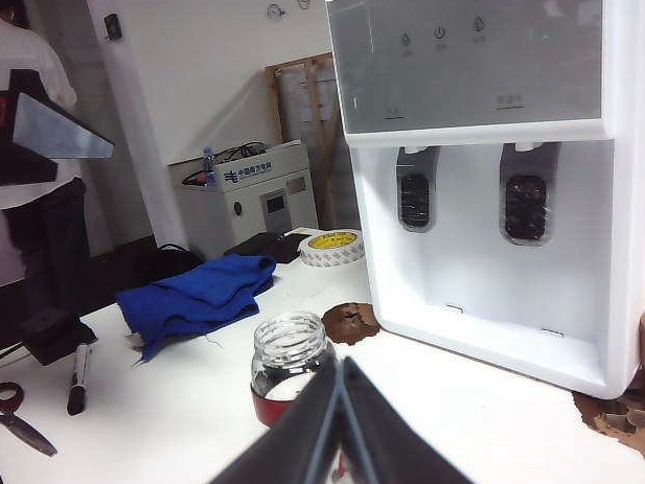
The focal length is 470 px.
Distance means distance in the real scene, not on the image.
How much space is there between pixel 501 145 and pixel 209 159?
1.765 m

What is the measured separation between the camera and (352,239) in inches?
31.38

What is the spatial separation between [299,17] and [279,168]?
0.805 metres

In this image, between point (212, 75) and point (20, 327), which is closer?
point (20, 327)

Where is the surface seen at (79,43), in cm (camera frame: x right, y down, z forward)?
(-163.0, -133.6, 324.6)

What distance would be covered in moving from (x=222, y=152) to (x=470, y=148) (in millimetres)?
1853

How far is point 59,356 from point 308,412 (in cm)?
64.5

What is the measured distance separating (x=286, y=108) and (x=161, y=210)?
76.2 centimetres

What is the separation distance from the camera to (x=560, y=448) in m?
0.341

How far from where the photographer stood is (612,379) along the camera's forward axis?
0.359m

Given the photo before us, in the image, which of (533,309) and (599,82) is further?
(533,309)

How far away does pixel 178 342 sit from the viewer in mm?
594

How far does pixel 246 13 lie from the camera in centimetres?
213.4

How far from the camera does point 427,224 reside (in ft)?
1.420

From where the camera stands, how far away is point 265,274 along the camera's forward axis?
699 millimetres

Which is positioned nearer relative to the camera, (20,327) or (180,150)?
(20,327)

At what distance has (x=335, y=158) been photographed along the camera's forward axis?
2.039m

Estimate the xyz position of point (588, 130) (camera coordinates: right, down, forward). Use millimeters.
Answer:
(167, -70, 299)

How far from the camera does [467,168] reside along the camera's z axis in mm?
425

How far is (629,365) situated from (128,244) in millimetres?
3665

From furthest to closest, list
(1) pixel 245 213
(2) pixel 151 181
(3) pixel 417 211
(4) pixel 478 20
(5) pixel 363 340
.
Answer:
(2) pixel 151 181
(1) pixel 245 213
(5) pixel 363 340
(3) pixel 417 211
(4) pixel 478 20

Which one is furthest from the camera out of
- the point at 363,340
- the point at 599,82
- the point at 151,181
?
the point at 151,181

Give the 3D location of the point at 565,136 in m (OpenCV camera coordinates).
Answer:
(0.158, -0.069, 0.309)
